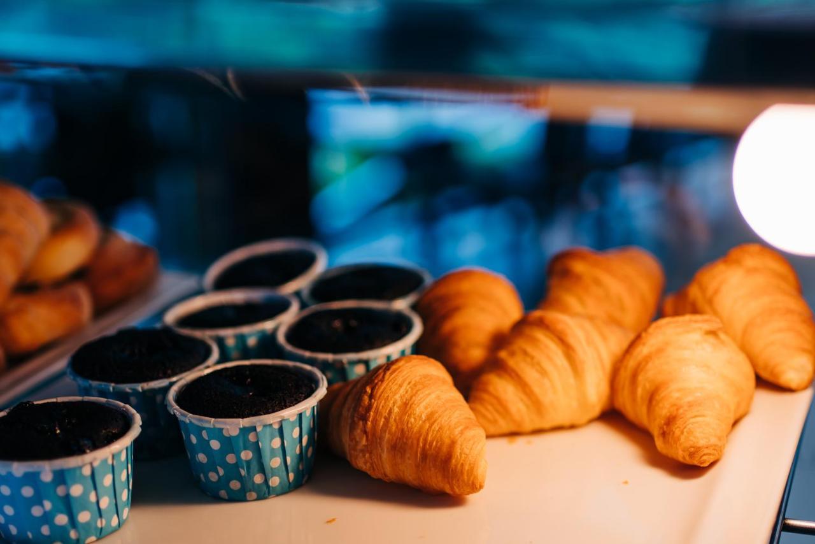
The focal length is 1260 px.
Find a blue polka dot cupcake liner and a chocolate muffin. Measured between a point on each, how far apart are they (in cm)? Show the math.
Blue polka dot cupcake liner: pixel (252, 443), depth ≈ 56.4 cm
Chocolate muffin: pixel (139, 355), depth ≈ 62.3 cm
Gap across the image ≈ 7.2 cm
Depth gap = 62.3 - 56.4 = 5.9 cm
Distance = sqrt(gap across the image^2 + depth gap^2) = sqrt(7.2^2 + 5.9^2) = 9.3 cm
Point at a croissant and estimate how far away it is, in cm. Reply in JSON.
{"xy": [407, 427], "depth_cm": 55.8}
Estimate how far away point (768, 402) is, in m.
0.636
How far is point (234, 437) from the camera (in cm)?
56.1
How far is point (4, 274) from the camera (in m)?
0.704
